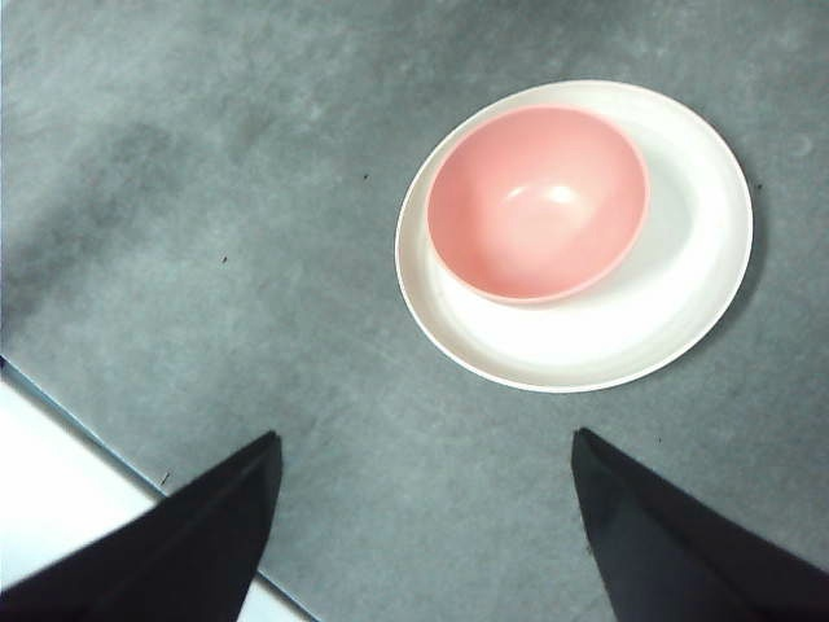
### How far must I push the gripper forward so the fingertips line up with the bowl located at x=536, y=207 in centimeters? Round it.
Around 27 centimetres to go.

### how far is the bowl off the gripper centerline, left or right in centimeters? Round it.
7 centimetres right, more or less.

### What is the remaining forward travel for the fingers to reach the white plate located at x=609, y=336 in centimeters? Round it.
20 centimetres or so.

### Should the hand be moved left or right to match up with the white plate?
right

